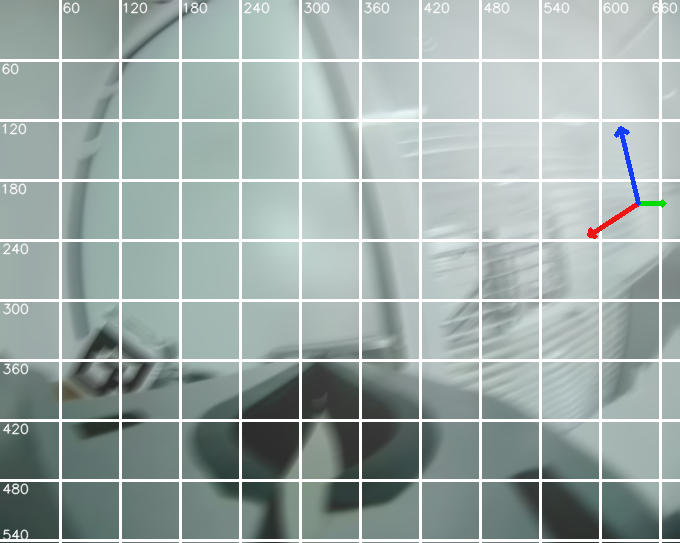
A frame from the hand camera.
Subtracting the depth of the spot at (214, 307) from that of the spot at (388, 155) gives -6.8 cm.
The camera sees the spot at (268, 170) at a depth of 27.6 cm.
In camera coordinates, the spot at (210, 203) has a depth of 28.7 cm.
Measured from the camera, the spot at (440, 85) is 22.9 cm away.
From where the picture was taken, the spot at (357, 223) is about 26.7 cm away.
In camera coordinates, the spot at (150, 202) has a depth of 30.1 cm.
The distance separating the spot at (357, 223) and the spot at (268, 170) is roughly 16.2 cm.
